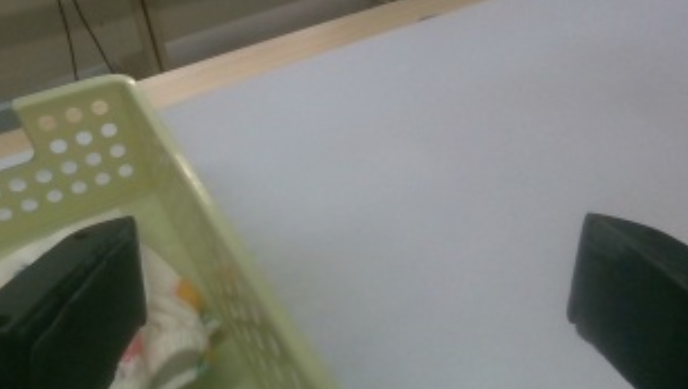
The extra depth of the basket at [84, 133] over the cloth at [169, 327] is 7 centimeters.
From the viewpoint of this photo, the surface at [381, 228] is 30 centimeters away.
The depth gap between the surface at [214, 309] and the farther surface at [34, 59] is 96 centimeters.
